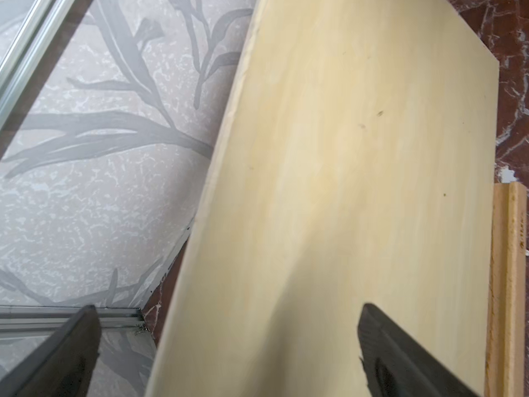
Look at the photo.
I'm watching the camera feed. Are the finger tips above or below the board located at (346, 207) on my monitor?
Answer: below
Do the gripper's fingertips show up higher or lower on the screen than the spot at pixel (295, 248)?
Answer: lower
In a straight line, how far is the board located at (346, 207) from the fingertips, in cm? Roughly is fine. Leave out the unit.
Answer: 9
